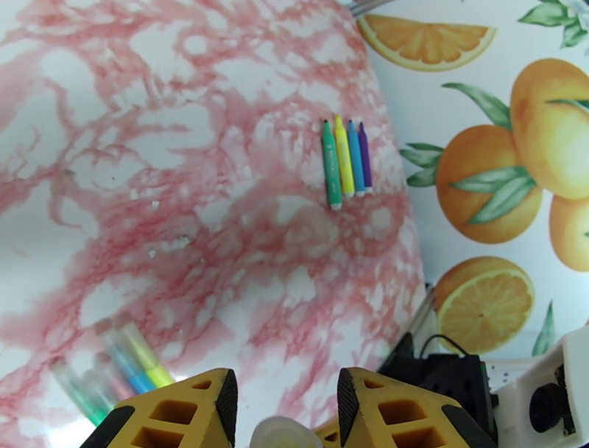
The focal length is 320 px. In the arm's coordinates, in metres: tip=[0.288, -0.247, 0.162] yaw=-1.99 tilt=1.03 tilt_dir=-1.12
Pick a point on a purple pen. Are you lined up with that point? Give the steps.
Purple pen: pixel (364, 155)
Spot straight below the gripper: (131, 330)
Offset right in the image ≈ 0.319 m
Offset up in the image ≈ 0.245 m
Image right, in the arm's axes = (cos(yaw), sin(yaw)) = (cos(-1.99), sin(-1.99)) = (-0.407, -0.913)
Image up, in the arm's axes = (-sin(yaw), cos(yaw)) = (0.913, -0.407)
Move = offset right × image right + offset up × image up = 0.319 × (-0.407, -0.913) + 0.245 × (0.913, -0.407) = (0.094, -0.391) m
Target = tip + move = (0.288, -0.247) + (0.094, -0.391) = (0.382, -0.638) m
Distance to move = √(0.094² + (-0.391)²) = 0.402 m
Lined up (within 0.02 m)? 0.402 ≥ 0.02, so no
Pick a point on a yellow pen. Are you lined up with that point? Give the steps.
Yellow pen: pixel (342, 145)
Spot straight below the gripper: (131, 330)
Offset right in the image ≈ 0.259 m
Offset up in the image ≈ 0.237 m
Image right, in the arm's axes = (cos(yaw), sin(yaw)) = (cos(-1.99), sin(-1.99)) = (-0.407, -0.913)
Image up, in the arm's axes = (-sin(yaw), cos(yaw)) = (0.913, -0.407)
Move = offset right × image right + offset up × image up = 0.259 × (-0.407, -0.913) + 0.237 × (0.913, -0.407) = (0.111, -0.333) m
Target = tip + move = (0.288, -0.247) + (0.111, -0.333) = (0.399, -0.580) m
Distance to move = √(0.111² + (-0.333)²) = 0.351 m
Lined up (within 0.02 m)? 0.351 ≥ 0.02, so no
